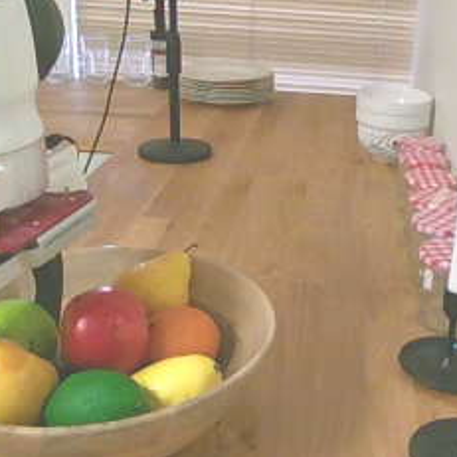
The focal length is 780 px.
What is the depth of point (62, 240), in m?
0.707
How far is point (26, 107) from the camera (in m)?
0.586
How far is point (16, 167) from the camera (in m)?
0.586
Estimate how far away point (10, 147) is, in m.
0.581
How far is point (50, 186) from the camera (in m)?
0.665
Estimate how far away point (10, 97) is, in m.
0.566
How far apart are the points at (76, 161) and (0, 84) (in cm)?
14.6
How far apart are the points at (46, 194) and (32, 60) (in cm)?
13.4
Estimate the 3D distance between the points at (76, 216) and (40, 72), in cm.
13.3
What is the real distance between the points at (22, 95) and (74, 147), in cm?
13.4
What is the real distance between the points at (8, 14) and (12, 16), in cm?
0.4
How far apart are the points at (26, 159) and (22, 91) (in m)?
0.052
